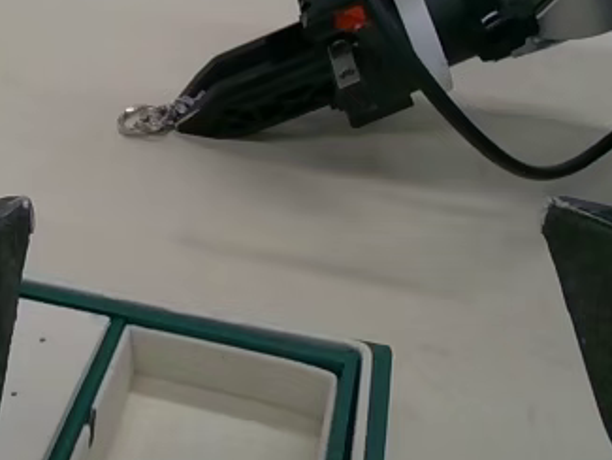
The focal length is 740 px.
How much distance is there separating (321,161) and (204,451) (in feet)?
0.504

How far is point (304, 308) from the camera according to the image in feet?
0.868

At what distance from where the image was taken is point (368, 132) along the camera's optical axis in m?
0.337

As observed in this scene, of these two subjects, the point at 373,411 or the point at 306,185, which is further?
the point at 306,185

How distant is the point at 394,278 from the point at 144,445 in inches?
4.52

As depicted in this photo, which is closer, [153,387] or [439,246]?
[153,387]

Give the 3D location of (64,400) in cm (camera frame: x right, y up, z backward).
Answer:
(-5.7, -4.0, -17.6)

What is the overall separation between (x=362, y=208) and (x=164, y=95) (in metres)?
0.119

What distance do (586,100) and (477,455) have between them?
0.653 feet

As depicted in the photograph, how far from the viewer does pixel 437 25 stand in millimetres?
288

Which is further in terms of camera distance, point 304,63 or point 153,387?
point 304,63

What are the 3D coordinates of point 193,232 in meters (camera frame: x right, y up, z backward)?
(-0.044, -0.001, -0.288)

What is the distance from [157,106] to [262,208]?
0.082m

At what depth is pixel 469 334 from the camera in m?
0.261

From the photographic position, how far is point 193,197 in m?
0.302

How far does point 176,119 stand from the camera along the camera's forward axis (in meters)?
0.333

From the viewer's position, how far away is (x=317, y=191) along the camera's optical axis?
1.010 ft

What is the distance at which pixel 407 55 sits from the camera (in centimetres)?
25.7

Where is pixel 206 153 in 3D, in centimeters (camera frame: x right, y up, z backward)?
(-4.4, 3.3, -32.2)

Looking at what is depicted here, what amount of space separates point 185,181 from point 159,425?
129 mm

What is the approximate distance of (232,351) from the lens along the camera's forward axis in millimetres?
193
